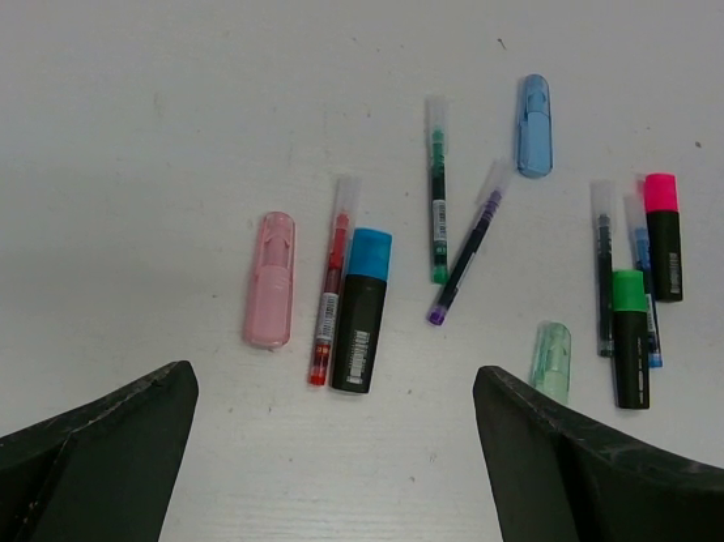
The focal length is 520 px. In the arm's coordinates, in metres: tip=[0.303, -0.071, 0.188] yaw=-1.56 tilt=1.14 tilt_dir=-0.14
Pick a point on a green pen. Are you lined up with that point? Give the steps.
Green pen: pixel (437, 105)
Where the gripper would land if it went straight down: (255, 408)
Error right in the picture: about 0.121 m
Error up in the picture: about 0.225 m
Picture right, in the arm's axes = (cos(yaw), sin(yaw)) = (cos(-1.56), sin(-1.56)) = (0.011, -1.000)
Picture up, in the arm's axes = (-sin(yaw), cos(yaw)) = (1.000, 0.011)
Move = error right * picture right + error up * picture up = 0.121 * (0.011, -1.000) + 0.225 * (1.000, 0.011) = (0.226, -0.119) m
Goal = tip + move = (0.303, -0.071) + (0.226, -0.119) = (0.529, -0.190) m
Length of the move = sqrt(0.226^2 + (-0.119)^2) = 0.255 m
Lined up (within 0.02 m)? 0.255 >= 0.02, so no
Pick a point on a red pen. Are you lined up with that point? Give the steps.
Red pen: pixel (348, 183)
Where the gripper would land if it went straight down: (255, 408)
Error right in the picture: about 0.055 m
Error up in the picture: about 0.152 m
Picture right, in the arm's axes = (cos(yaw), sin(yaw)) = (cos(-1.56), sin(-1.56)) = (0.011, -1.000)
Picture up, in the arm's axes = (-sin(yaw), cos(yaw)) = (1.000, 0.011)
Move = error right * picture right + error up * picture up = 0.055 * (0.011, -1.000) + 0.152 * (1.000, 0.011) = (0.153, -0.053) m
Goal = tip + move = (0.303, -0.071) + (0.153, -0.053) = (0.456, -0.124) m
Length of the move = sqrt(0.153^2 + (-0.053)^2) = 0.162 m
Lined up (within 0.02 m)? 0.162 >= 0.02, so no
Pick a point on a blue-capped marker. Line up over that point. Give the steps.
Blue-capped marker: pixel (533, 107)
Where the gripper would land if it went straight down: (255, 408)
Error right in the picture: about 0.198 m
Error up in the picture: about 0.231 m
Picture right, in the arm's axes = (cos(yaw), sin(yaw)) = (cos(-1.56), sin(-1.56)) = (0.011, -1.000)
Picture up, in the arm's axes = (-sin(yaw), cos(yaw)) = (1.000, 0.011)
Move = error right * picture right + error up * picture up = 0.198 * (0.011, -1.000) + 0.231 * (1.000, 0.011) = (0.233, -0.195) m
Goal = tip + move = (0.303, -0.071) + (0.233, -0.195) = (0.536, -0.266) m
Length of the move = sqrt(0.233^2 + (-0.195)^2) = 0.304 m
Already lined up (within 0.02 m)? 0.304 >= 0.02, so no
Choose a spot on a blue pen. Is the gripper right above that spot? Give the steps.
Blue pen: pixel (638, 227)
Where the gripper would land if it went straight down: (255, 408)
Error right in the picture: about 0.301 m
Error up in the picture: about 0.150 m
Picture right, in the arm's axes = (cos(yaw), sin(yaw)) = (cos(-1.56), sin(-1.56)) = (0.011, -1.000)
Picture up, in the arm's axes = (-sin(yaw), cos(yaw)) = (1.000, 0.011)
Move = error right * picture right + error up * picture up = 0.301 * (0.011, -1.000) + 0.150 * (1.000, 0.011) = (0.153, -0.299) m
Goal = tip + move = (0.303, -0.071) + (0.153, -0.299) = (0.456, -0.370) m
Length of the move = sqrt(0.153^2 + (-0.299)^2) = 0.336 m
Lined up (within 0.02 m)? 0.336 >= 0.02, so no
